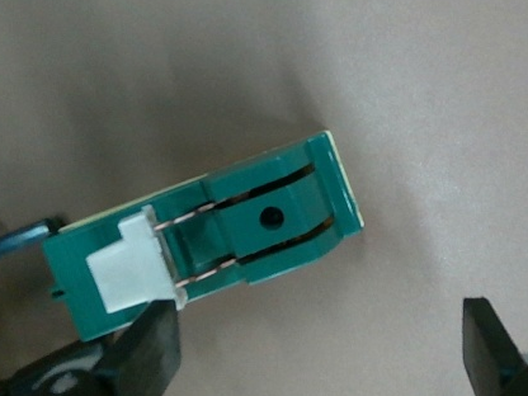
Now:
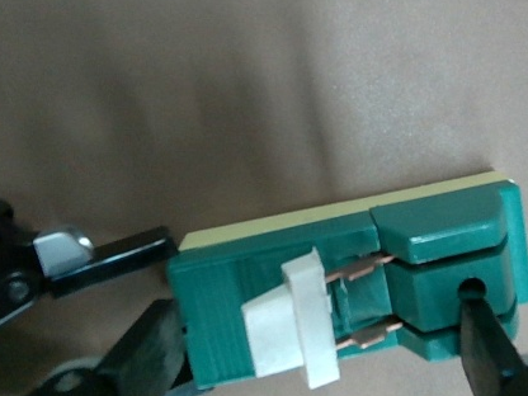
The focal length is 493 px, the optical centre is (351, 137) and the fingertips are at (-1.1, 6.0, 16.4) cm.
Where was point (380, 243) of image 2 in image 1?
[205, 194]
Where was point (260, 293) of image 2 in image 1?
[103, 247]
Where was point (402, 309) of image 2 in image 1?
[228, 245]
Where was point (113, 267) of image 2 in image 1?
[2, 248]
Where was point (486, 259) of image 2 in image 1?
[281, 189]
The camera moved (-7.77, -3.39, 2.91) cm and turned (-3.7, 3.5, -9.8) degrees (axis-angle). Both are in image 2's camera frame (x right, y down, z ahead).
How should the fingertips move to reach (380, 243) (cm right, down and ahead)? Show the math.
Same point in image 1: (205, 194)
Lens distortion: small
With the camera's turn undone = (205, 194) rotated by (3.7, -3.5, 9.8) degrees = (167, 134)
Disparity in x = 167 − 380 = -213 px
Pixels from centre = 167 − 351 = -184 px
Depth = (focal length × move right − pixels from centre × move ahead) ÷ disparity = (493 × (-7.77) − (-184) × 2.91) ÷ (-213) = (-3830.61 − (-535.44)) ÷ (-213) = -3295.17 ÷ (-213) = 15.5 cm
Right of the camera = (x − centre x) × depth ÷ focal length = (380 − 351) × 15.5 ÷ 493 = 0.9 cm
Down from the camera = (y − centre y) × depth ÷ focal length = (243 − 137) × 15.5 ÷ 493 = 3.3 cm
Offset = (right, down, depth) − fingertips = (0.9, 3.3, 15.5) − (-1.1, 6.0, 16.4) = (2.0, -2.7, -0.9) cm
Between the fingers? no
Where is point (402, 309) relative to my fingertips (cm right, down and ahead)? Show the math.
Same point in image 1: (228, 245)
Lens distortion: small
With the camera's turn undone = (228, 245) rotated by (3.7, -3.5, 9.8) degrees = (183, 189)
Disparity in x = 183 − 402 = -219 px
Pixels from centre = 183 − 351 = -168 px
Depth = (focal length × move right − pixels from centre × move ahead) ÷ disparity = (493 × (-7.77) − (-168) × 2.91) ÷ (-219) = (-3830.61 − (-488.88)) ÷ (-219) = -3341.73 ÷ (-219) = 15.3 cm
Right of the camera = (x − centre x) × depth ÷ focal length = (402 − 351) × 15.3 ÷ 493 = 1.6 cm
Down from the camera = (y − centre y) × depth ÷ focal length = (309 − 137) × 15.3 ÷ 493 = 5.3 cm
Offset = (right, down, depth) − fingertips = (1.6, 5.3, 15.3) − (-1.1, 6.0, 16.4) = (2.7, -0.7, -1.1) cm
Between the fingers? maybe
